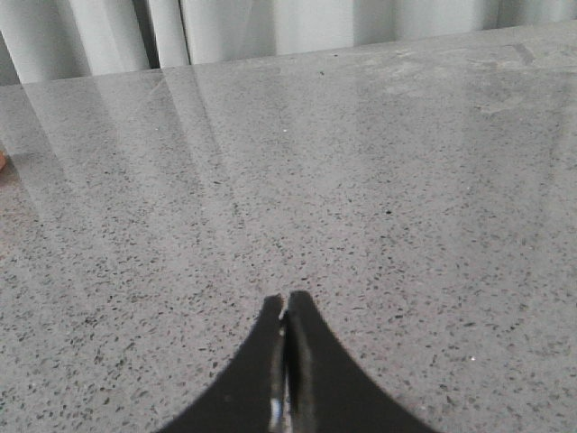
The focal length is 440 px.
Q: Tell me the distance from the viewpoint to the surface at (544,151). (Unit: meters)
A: Roughly 0.294 m.
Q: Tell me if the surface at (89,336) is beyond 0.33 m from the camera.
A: No.
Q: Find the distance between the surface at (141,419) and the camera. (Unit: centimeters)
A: Roughly 16.4 cm.
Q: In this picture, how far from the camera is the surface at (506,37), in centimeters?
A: Roughly 53.7 cm.
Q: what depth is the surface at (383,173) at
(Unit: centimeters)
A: Roughly 29.7 cm.
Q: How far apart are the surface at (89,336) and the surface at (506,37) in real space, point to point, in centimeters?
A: Roughly 55.1 cm.
